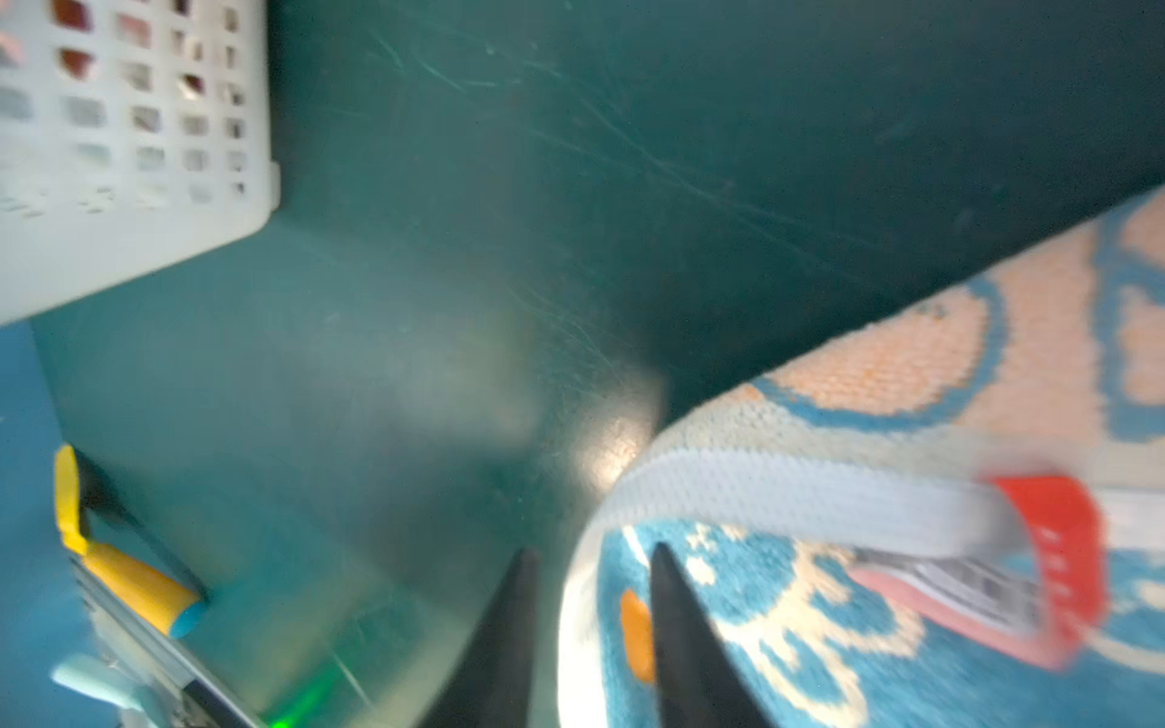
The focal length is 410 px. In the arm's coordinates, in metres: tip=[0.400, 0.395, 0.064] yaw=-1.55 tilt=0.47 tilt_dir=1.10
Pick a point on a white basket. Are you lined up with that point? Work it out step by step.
White basket: at (139, 175)
Going straight down, the gripper lands at: (596, 546)
Gap right in the picture ≈ -0.139 m
Gap up in the picture ≈ 0.087 m
Picture right, in the arm's axes = (cos(yaw), sin(yaw)) = (cos(-1.55), sin(-1.55)) = (0.021, -1.000)
Picture up, in the arm's axes = (-sin(yaw), cos(yaw)) = (1.000, 0.021)
Move = gap right × picture right + gap up × picture up = -0.139 × (0.021, -1.000) + 0.087 × (1.000, 0.021) = (0.084, 0.141) m
New position = tip + move = (0.400, 0.395) + (0.084, 0.141) = (0.484, 0.536) m
Length of the move = √(0.084² + 0.141²) = 0.164 m
Lined up (within 0.02 m)? 0.164 ≥ 0.02, so no
